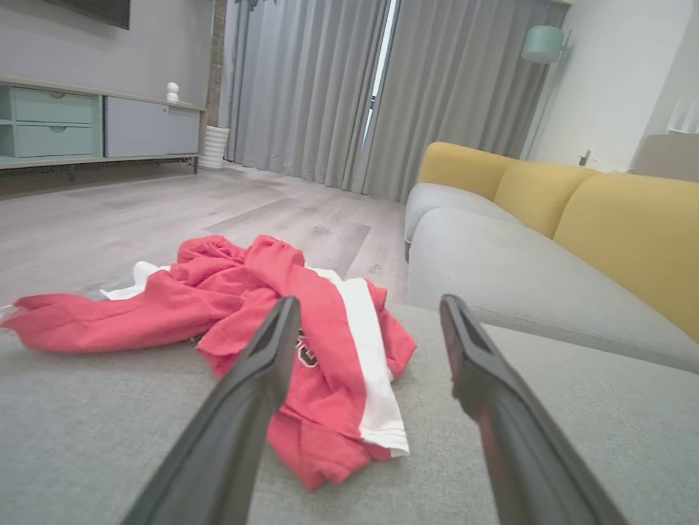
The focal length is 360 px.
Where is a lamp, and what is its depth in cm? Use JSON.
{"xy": [542, 44], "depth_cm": 264.9}
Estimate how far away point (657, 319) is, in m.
0.75
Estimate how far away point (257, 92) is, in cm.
345.5
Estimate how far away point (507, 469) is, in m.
0.06
